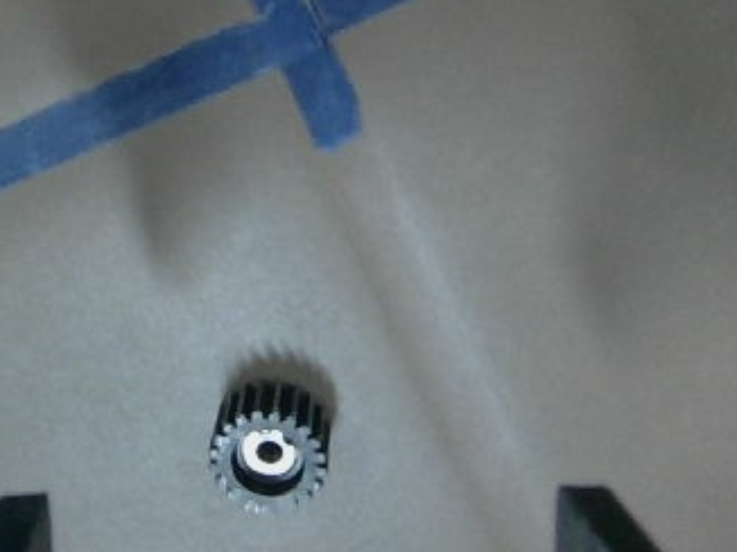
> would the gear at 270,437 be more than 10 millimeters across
Yes
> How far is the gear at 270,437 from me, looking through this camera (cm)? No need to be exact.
~19 centimeters
